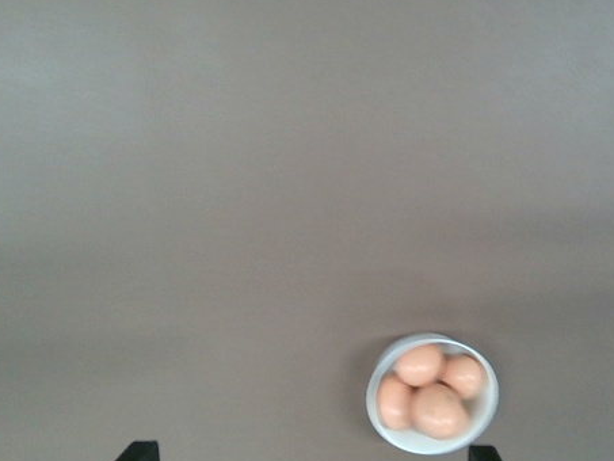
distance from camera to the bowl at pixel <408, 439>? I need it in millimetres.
The bowl at pixel <408, 439> sits about 500 mm away.
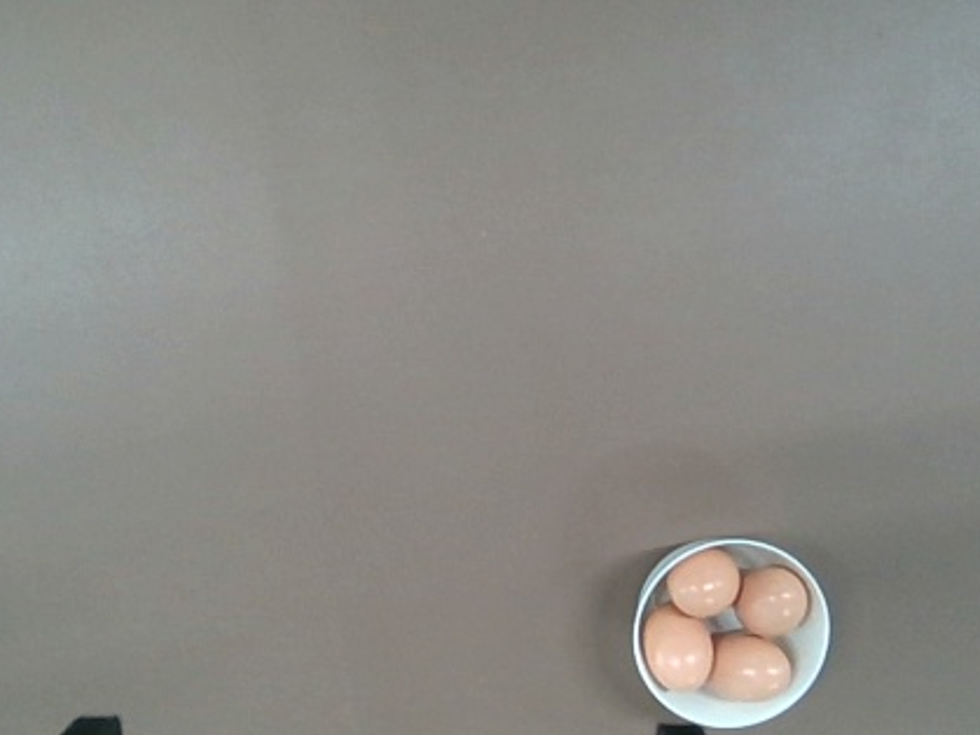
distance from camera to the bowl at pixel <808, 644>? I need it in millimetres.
The bowl at pixel <808, 644> sits about 554 mm away.
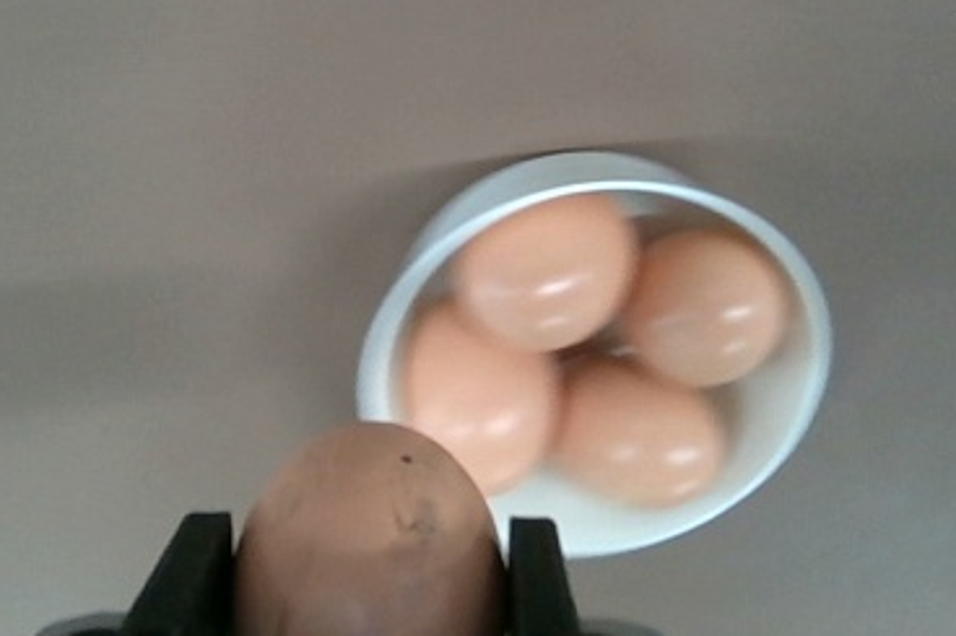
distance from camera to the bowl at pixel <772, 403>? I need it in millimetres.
The bowl at pixel <772, 403> sits about 277 mm away.
